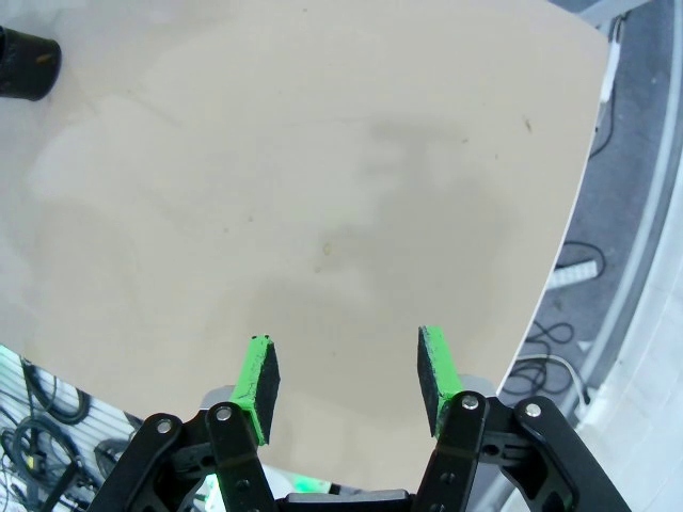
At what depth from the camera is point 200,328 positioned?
0.387m

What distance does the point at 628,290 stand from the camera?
4.115 feet

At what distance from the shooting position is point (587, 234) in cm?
123.3

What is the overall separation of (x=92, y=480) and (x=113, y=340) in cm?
53.8

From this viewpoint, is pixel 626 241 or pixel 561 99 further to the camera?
pixel 626 241

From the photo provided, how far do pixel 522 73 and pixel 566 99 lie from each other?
53 millimetres

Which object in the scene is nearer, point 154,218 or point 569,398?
point 154,218

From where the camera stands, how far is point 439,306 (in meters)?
0.369

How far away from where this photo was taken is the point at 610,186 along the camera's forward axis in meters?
1.184

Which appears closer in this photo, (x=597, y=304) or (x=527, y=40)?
(x=527, y=40)

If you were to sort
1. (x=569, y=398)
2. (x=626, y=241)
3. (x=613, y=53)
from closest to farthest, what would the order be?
(x=613, y=53)
(x=626, y=241)
(x=569, y=398)

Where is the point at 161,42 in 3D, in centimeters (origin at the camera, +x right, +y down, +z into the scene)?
(-18.3, -22.5, 31.7)

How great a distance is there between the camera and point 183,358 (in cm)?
39.9

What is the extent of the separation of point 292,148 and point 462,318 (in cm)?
23.1

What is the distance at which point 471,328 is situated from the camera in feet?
1.223

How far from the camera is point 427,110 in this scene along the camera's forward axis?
325 mm

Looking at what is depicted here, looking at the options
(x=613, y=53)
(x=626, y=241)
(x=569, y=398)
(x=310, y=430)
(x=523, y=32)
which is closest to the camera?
(x=523, y=32)

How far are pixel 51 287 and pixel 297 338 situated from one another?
32.2 centimetres

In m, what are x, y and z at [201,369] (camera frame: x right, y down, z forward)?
(-0.156, 0.117, 0.400)

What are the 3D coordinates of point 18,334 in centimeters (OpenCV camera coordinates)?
(-46.8, 10.2, 41.3)

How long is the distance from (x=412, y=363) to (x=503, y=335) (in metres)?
0.099

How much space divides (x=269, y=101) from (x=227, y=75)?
51 mm

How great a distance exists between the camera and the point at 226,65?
1.058ft
